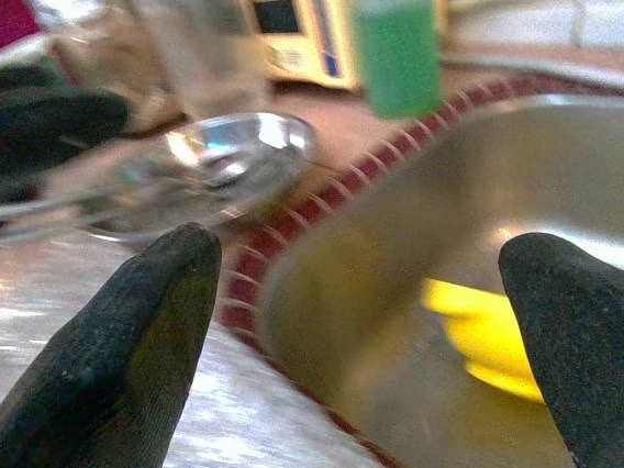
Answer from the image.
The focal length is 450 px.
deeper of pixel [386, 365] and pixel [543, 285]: pixel [386, 365]
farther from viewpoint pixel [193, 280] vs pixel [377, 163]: pixel [377, 163]
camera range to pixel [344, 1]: 33 centimeters
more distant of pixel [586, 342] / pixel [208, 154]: pixel [208, 154]
